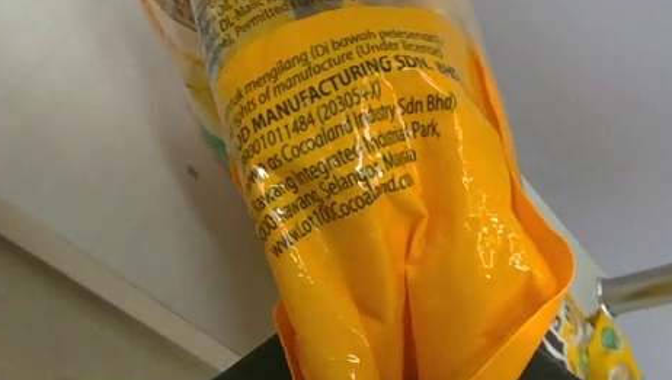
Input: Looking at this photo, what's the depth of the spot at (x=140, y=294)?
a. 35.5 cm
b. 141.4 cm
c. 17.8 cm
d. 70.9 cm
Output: c.
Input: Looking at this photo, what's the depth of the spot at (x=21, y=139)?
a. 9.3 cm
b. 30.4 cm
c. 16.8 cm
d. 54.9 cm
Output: c.
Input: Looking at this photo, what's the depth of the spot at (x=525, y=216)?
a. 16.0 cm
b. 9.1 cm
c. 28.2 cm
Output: b.
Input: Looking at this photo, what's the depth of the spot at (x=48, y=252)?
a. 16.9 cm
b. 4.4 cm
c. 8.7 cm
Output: a.
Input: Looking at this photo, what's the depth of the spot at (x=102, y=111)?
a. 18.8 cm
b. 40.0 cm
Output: a.
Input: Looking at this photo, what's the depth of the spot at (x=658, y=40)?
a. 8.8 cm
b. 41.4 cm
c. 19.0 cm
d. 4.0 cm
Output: b.
